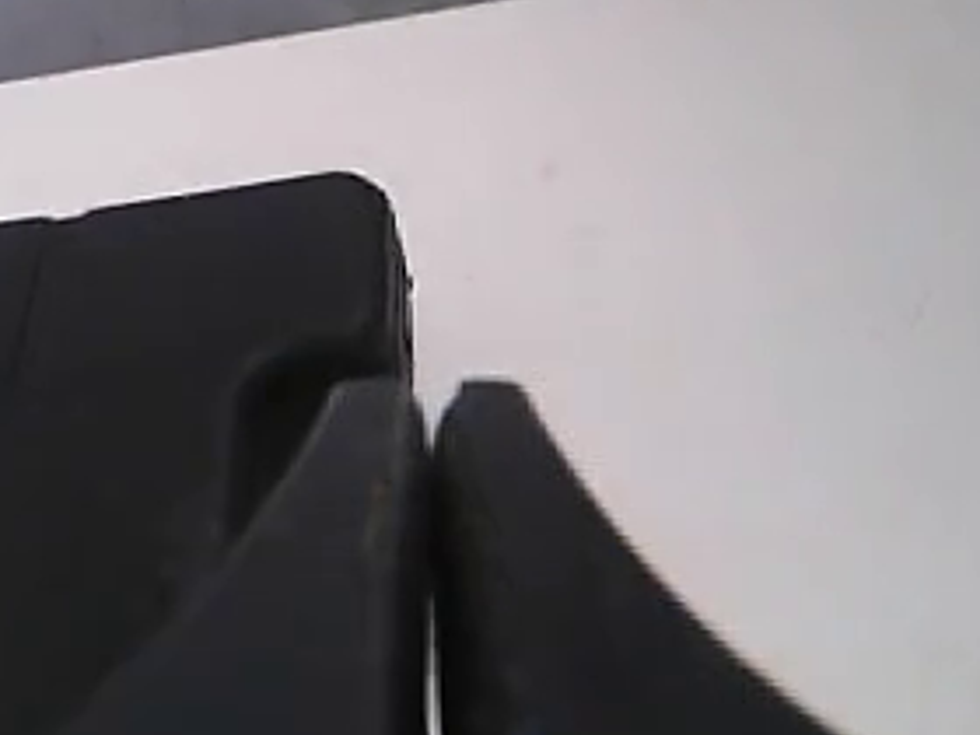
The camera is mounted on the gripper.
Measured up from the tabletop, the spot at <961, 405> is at 0.0 centimetres.
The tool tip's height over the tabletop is 31.1 centimetres.
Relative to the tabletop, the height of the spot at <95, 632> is 5.7 centimetres.
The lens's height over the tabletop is 41.0 centimetres.
